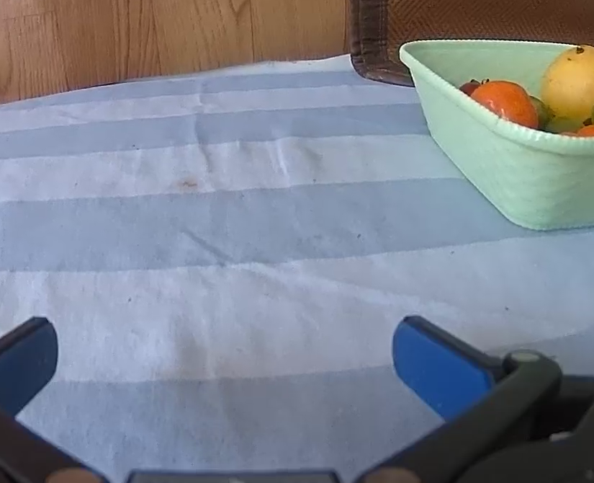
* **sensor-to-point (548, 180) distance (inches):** 8
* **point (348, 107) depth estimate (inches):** 15
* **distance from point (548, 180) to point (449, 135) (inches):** 3
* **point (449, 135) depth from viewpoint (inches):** 11
